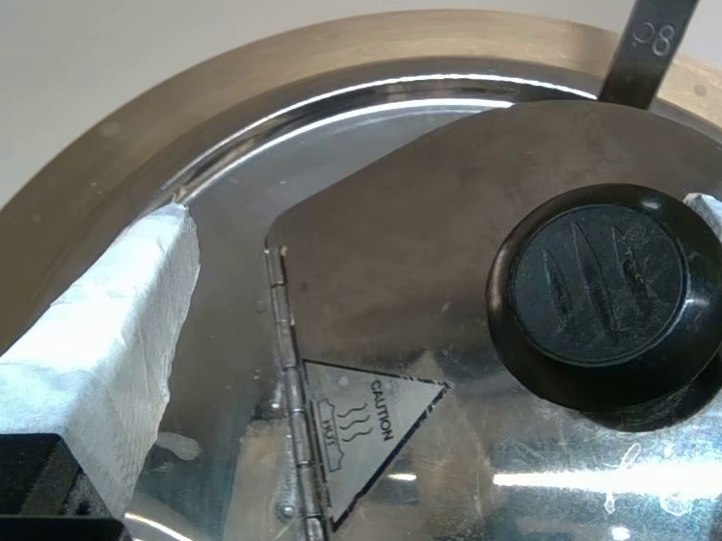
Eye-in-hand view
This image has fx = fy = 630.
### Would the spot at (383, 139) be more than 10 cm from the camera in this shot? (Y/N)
Y

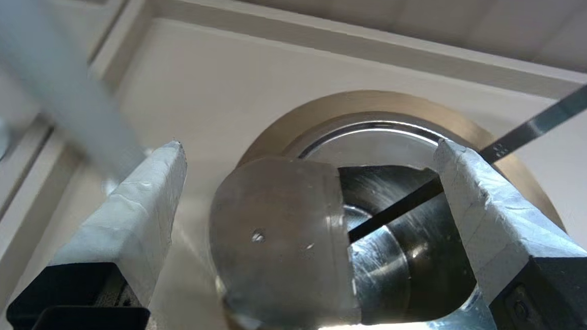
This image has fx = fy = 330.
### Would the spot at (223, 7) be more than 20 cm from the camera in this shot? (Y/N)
Y

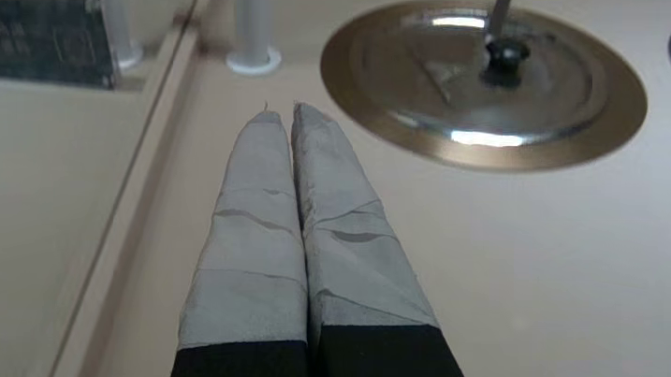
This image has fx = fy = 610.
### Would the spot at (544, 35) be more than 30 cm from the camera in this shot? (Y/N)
Y

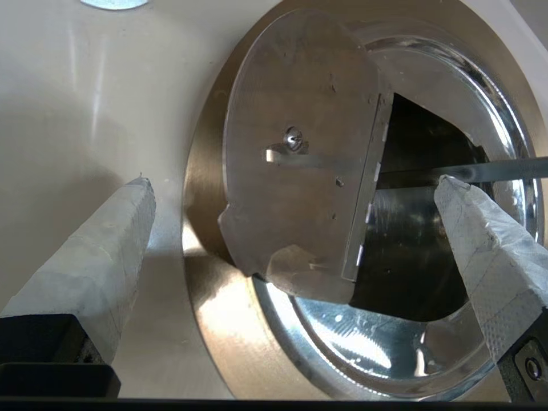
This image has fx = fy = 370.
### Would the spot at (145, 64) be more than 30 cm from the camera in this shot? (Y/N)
N

